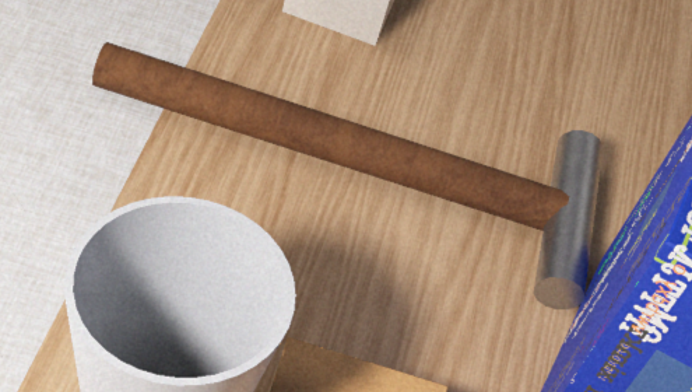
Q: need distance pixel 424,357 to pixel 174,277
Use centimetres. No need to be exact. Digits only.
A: 15
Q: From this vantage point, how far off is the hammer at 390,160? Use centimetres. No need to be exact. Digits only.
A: 64
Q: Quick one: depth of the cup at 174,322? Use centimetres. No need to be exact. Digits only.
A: 53
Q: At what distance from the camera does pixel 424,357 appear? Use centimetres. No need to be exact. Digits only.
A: 59
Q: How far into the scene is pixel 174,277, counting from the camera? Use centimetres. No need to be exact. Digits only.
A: 51
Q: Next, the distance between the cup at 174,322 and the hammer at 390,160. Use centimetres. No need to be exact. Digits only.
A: 17
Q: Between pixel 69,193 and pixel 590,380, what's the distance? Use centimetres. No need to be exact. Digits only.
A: 29
